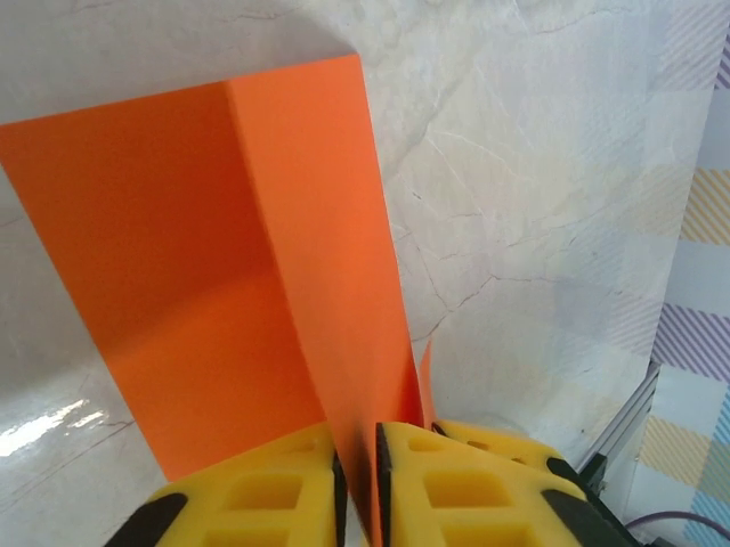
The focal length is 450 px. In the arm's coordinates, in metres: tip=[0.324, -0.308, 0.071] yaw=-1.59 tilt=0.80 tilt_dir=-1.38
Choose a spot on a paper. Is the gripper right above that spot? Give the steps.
Paper: at (205, 262)
Spot straight below the gripper: (253, 374)
Gap right in the picture ~ -0.009 m
Gap up in the picture ~ 0.033 m
Picture right, in the arm's axes = (cos(yaw), sin(yaw)) = (cos(-1.59), sin(-1.59)) = (-0.019, -1.000)
Picture up, in the arm's axes = (-sin(yaw), cos(yaw)) = (1.000, -0.019)
Move = gap right * picture right + gap up * picture up = -0.009 * (-0.019, -1.000) + 0.033 * (1.000, -0.019) = (0.033, 0.008) m
Goal = tip + move = (0.324, -0.308) + (0.033, 0.008) = (0.357, -0.300) m
Length of the move = sqrt(0.033**2 + 0.008**2) = 0.034 m
Lined up (within 0.02 m)? 0.034 >= 0.02, so no
